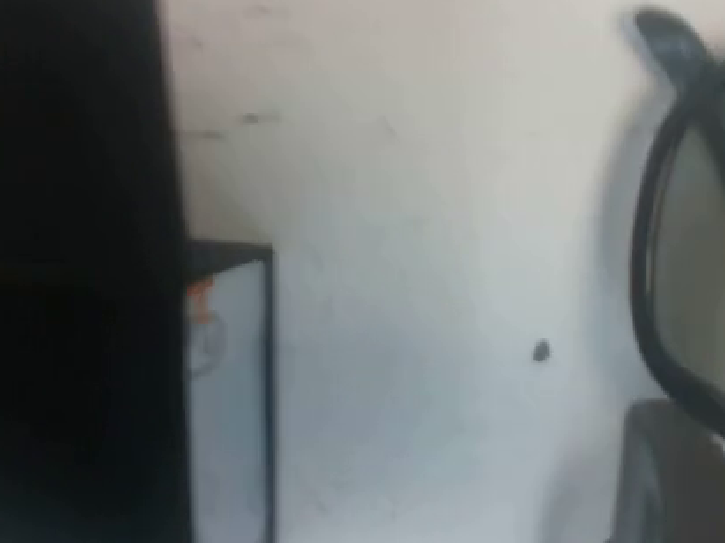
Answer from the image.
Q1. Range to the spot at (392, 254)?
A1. about 20.6 cm

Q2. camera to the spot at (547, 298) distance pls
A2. about 19.7 cm

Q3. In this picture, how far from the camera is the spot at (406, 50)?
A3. about 19.8 cm

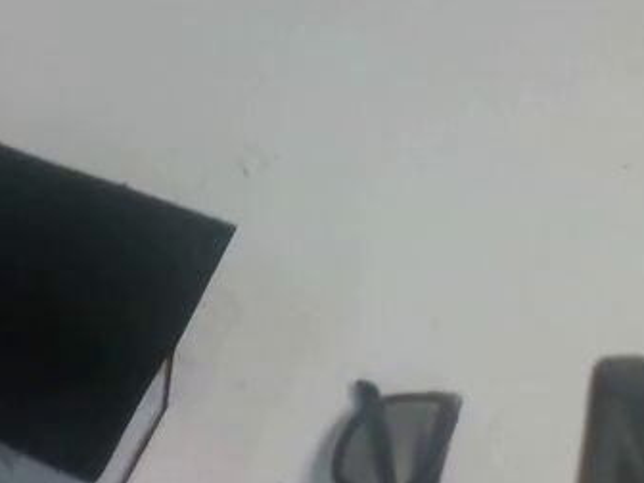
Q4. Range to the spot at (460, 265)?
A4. about 54.9 cm

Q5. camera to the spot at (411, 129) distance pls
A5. about 61.5 cm

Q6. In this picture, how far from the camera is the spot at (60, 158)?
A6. about 56.4 cm

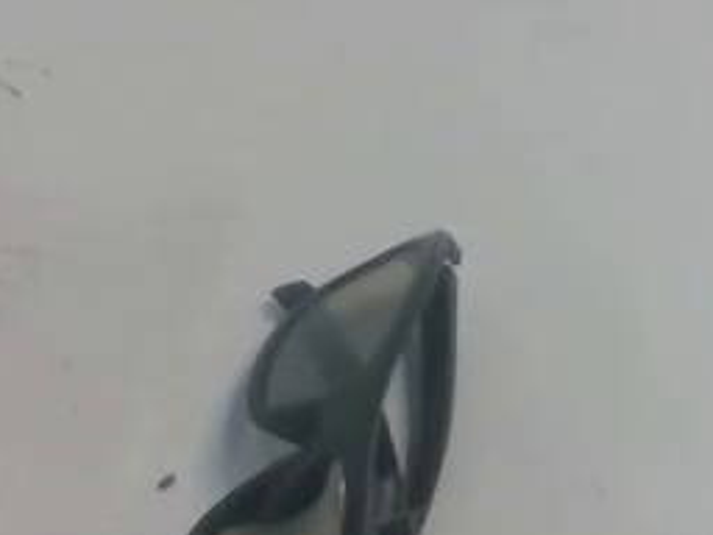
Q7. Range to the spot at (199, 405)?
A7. about 36.9 cm

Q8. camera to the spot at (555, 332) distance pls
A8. about 37.4 cm

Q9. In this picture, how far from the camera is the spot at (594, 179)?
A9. about 42.4 cm

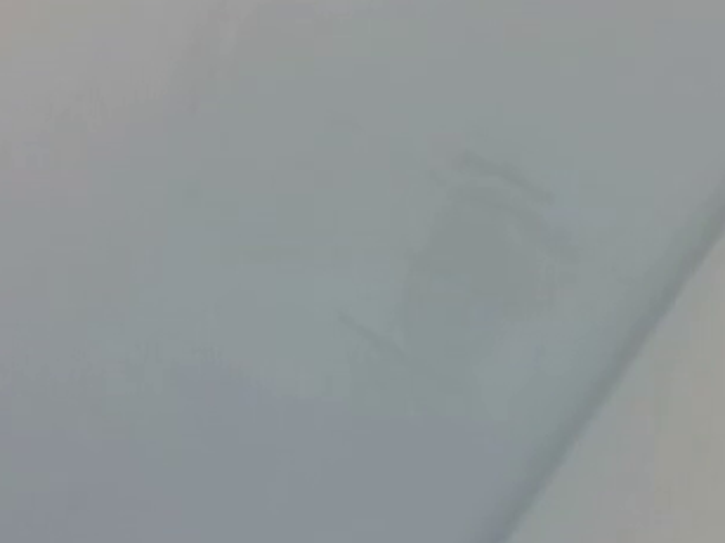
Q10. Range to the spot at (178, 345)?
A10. about 72.2 cm

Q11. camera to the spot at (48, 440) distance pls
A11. about 72.6 cm

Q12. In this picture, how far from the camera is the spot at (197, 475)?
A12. about 75.0 cm

